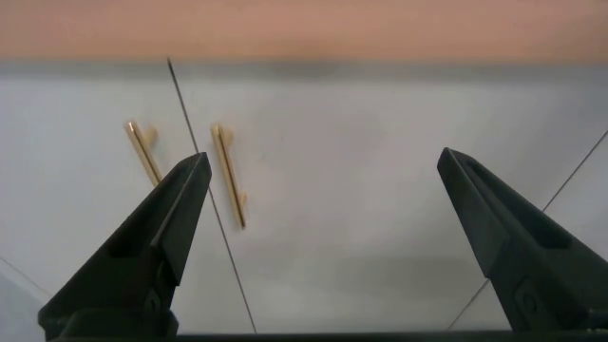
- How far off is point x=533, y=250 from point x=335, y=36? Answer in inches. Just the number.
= 6.3
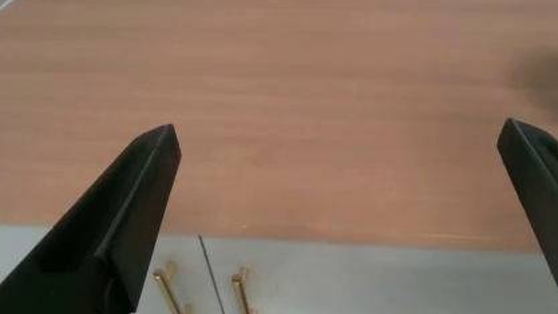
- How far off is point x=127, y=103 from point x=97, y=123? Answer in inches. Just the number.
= 1.6
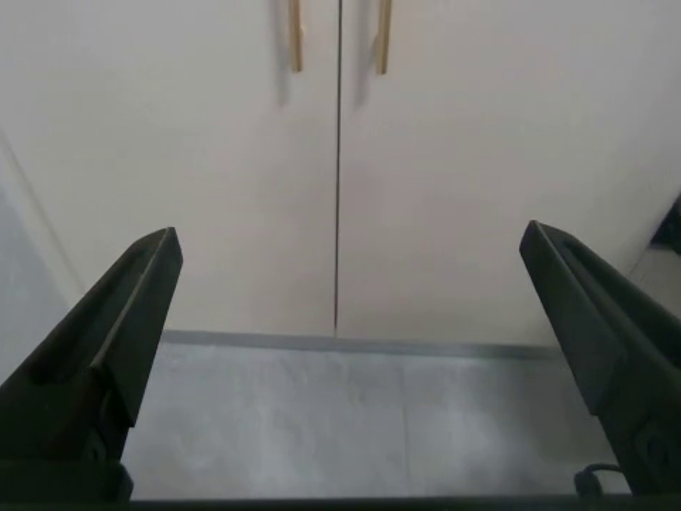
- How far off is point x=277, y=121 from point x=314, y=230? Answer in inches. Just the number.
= 5.7
